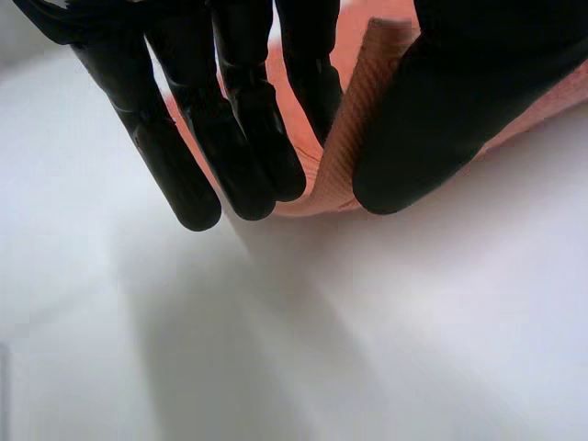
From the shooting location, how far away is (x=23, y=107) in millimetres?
443

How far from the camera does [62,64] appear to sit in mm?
522

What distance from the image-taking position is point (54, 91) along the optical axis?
0.46 metres

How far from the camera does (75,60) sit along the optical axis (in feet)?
1.71

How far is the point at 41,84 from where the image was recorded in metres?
0.48

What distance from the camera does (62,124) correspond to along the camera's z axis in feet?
1.31

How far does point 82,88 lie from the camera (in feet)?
1.48
